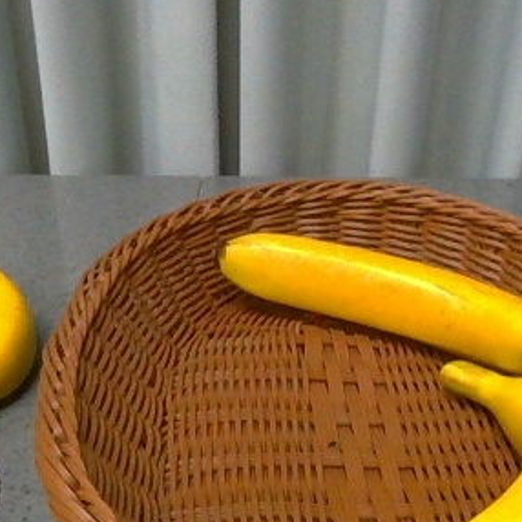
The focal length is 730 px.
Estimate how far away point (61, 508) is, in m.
0.22
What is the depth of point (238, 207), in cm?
42.6
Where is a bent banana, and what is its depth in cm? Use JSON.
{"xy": [435, 305], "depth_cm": 36.0}
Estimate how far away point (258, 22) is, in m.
0.60
